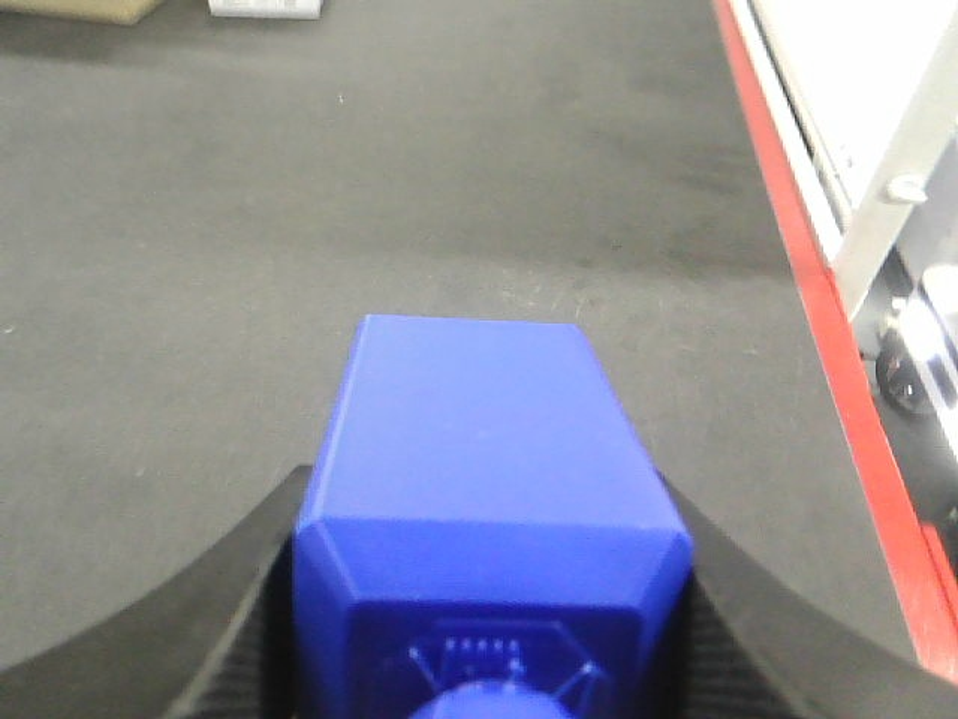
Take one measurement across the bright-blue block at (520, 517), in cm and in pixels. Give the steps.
Actual size ≈ 4.7 cm
Edges: (300, 517), (678, 517)
Size in the image = 678 − 300 = 378 px
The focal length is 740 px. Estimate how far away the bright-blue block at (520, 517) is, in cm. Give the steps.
Distance from the camera = focal length × actual size / size in the image = 740 × 4.7 / 378 = 9.2 cm
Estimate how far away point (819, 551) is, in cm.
45.9
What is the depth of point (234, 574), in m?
0.087
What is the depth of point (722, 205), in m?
0.724
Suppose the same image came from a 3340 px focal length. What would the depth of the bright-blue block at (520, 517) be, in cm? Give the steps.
Distance from the camera = focal length × actual size / size in the image = 3340 × 4.7 / 378 = 41.5 cm
